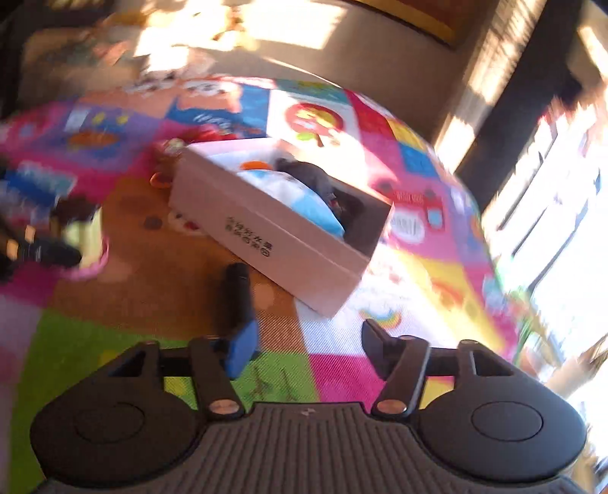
<question>Guess how far the spot at pixel (339, 30) is from the lens. (in centimeters) No need to be exact. Digits only.</question>
<answer>112</answer>
<question>Guess how far the spot at pixel (316, 246) is from the lens. (in centimeters) No need to be exact. Digits only.</question>
<answer>22</answer>
<question>Guess how far the spot at pixel (327, 315) is from the lens. (in centimeters) No need to be exact. Digits only.</question>
<answer>24</answer>
